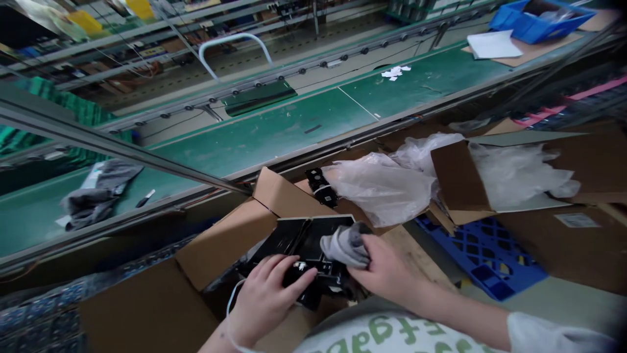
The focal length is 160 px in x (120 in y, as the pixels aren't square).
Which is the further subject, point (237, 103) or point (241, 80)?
point (237, 103)

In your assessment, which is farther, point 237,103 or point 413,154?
point 237,103

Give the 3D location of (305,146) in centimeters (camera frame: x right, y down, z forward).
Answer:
(-6.3, -18.1, 70.3)

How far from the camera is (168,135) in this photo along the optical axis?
3.747 feet

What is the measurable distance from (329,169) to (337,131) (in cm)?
24.0

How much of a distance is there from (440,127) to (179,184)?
1.732 m

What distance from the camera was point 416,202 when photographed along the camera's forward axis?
2.087 feet

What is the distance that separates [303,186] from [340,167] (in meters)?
0.223

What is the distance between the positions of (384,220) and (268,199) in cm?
53.1

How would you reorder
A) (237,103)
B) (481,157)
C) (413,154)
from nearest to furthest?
1. (481,157)
2. (413,154)
3. (237,103)

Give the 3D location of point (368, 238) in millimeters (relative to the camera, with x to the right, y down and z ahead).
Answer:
(71, 122, 230)

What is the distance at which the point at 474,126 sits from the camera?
109.3cm

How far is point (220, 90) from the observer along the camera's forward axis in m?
1.011

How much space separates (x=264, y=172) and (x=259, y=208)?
253 millimetres

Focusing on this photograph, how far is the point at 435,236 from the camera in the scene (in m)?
1.052

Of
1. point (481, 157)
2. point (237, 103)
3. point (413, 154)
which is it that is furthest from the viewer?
point (237, 103)

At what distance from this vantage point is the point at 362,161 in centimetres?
79.0

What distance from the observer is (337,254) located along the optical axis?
0.214m

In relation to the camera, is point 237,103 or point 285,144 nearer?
point 285,144

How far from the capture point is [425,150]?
2.873ft

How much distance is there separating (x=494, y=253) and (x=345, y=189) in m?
1.295

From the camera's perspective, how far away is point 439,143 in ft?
2.784

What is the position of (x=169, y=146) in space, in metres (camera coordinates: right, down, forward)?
(-0.772, -0.199, 0.796)
